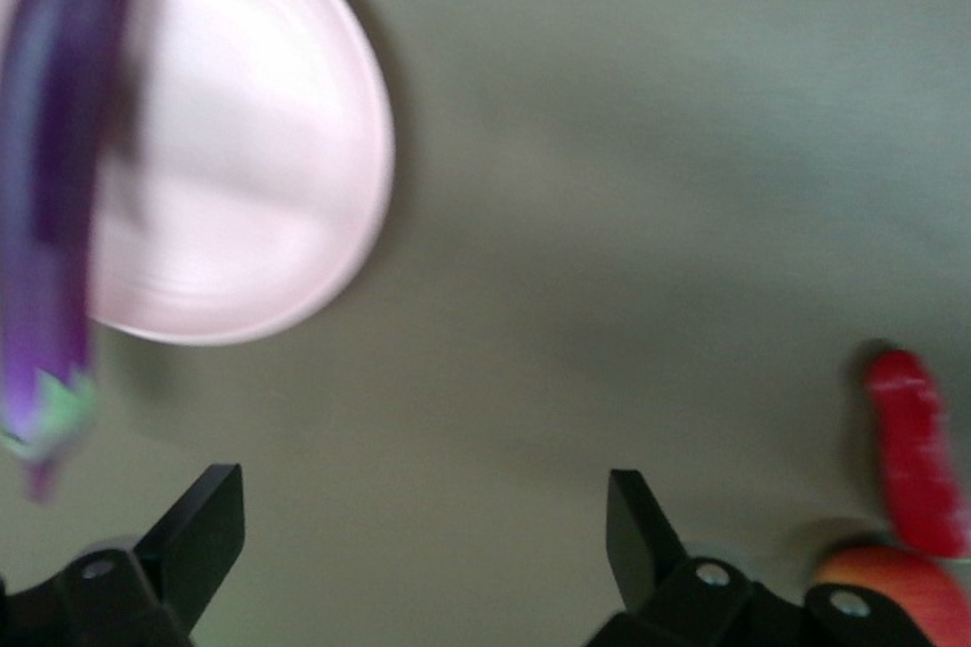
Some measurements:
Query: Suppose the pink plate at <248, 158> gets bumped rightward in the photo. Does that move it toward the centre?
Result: yes
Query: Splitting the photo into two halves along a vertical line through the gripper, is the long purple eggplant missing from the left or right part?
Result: right
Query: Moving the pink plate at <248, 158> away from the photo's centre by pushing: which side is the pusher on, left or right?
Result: right
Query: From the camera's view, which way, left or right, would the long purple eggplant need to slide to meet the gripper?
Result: right
